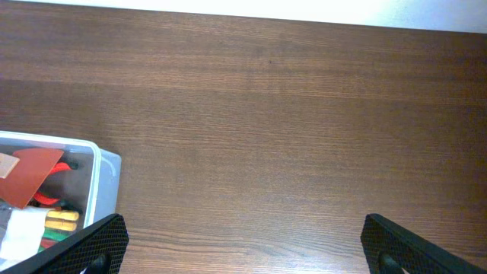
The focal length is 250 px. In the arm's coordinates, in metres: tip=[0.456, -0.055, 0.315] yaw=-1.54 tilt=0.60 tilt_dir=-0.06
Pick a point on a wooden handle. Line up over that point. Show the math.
Wooden handle: at (68, 215)
Spot straight below the gripper: (229, 189)
Gap right in the image: about -0.240 m
Gap up in the image: about -0.040 m
Image right, in the arm's axes = (cos(yaw), sin(yaw)) = (cos(-1.54), sin(-1.54)) = (0.031, -1.000)
Image up, in the arm's axes = (-sin(yaw), cos(yaw)) = (1.000, 0.031)
Move = gap right * image right + gap up * image up = -0.240 * (0.031, -1.000) + (-0.040) * (1.000, 0.031) = (-0.047, 0.239) m
New position = tip + move = (0.456, -0.055) + (-0.047, 0.239) = (0.409, 0.184) m
Distance to move = sqrt((-0.047)^2 + 0.239^2) = 0.244 m
Lined up to begin with (within 0.02 m)? 0.244 >= 0.02, so no
